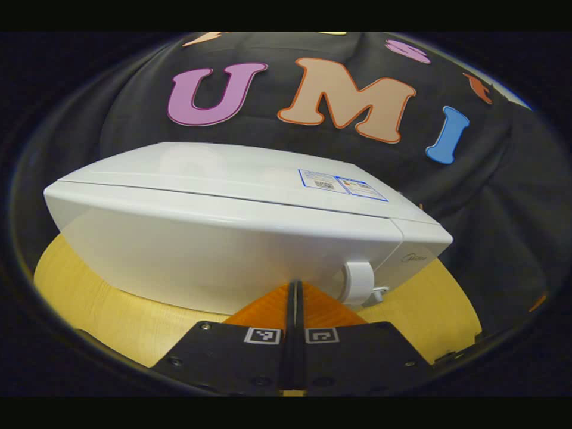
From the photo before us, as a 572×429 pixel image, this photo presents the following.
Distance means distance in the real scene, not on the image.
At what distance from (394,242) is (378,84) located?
52.6 centimetres

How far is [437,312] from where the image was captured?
29.6 cm

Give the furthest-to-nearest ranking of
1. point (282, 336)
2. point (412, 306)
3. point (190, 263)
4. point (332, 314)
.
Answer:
point (412, 306)
point (190, 263)
point (332, 314)
point (282, 336)

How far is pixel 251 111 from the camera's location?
434 millimetres

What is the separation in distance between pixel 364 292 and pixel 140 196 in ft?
0.587

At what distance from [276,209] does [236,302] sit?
133 millimetres

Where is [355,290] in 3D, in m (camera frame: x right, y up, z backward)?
(0.051, -0.064, -0.124)

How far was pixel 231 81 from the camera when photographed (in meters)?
0.377

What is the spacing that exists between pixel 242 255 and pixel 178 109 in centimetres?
56.2

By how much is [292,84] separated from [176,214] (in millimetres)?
485

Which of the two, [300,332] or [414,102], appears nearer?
[300,332]

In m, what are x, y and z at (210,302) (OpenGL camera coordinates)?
(-0.086, -0.111, -0.181)

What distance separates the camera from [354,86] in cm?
38.4

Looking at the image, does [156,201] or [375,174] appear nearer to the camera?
[156,201]

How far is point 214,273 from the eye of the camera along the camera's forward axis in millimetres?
136

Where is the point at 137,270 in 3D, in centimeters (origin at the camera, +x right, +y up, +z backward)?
(-14.8, -6.1, -13.9)

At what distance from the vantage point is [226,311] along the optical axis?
0.202 m

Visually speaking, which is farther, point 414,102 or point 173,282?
point 414,102

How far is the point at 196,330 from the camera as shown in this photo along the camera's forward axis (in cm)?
6.8

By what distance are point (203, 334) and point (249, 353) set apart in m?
0.025

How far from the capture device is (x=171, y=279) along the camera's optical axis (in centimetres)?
14.7

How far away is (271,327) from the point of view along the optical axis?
0.083m

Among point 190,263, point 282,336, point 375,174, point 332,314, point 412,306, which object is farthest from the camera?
point 375,174
